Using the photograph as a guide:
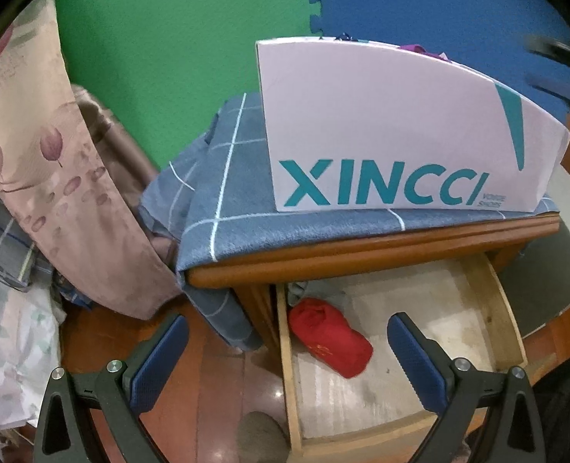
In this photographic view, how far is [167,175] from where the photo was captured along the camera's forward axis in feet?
1.490

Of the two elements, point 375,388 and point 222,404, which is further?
point 222,404

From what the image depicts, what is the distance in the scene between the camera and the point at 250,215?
167 millimetres

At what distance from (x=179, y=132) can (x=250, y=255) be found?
509mm

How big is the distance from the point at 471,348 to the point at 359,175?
367 millimetres

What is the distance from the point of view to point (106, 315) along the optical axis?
621mm

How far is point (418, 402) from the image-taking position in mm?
231

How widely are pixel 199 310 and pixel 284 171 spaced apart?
0.160 meters

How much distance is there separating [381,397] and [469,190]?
0.283m

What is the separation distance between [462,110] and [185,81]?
0.545m

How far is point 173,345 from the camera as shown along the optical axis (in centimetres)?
8.6

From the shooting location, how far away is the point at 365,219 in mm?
156

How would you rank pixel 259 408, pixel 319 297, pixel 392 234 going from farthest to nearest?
pixel 259 408 > pixel 319 297 > pixel 392 234

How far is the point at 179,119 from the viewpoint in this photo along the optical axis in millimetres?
492

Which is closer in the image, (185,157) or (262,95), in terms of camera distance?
(262,95)

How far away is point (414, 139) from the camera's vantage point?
0.389 ft

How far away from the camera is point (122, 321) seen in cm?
60.7

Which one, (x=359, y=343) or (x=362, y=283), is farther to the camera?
(x=362, y=283)

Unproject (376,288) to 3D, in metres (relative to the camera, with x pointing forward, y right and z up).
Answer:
(0.361, 0.150, -0.093)

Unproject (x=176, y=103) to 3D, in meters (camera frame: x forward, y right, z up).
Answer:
(0.465, -0.258, 0.310)

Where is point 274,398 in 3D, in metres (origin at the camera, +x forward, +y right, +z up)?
(0.464, -0.026, -0.396)

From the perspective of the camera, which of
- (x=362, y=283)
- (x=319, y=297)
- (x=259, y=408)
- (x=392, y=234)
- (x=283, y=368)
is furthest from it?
(x=259, y=408)

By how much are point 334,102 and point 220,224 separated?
108 mm
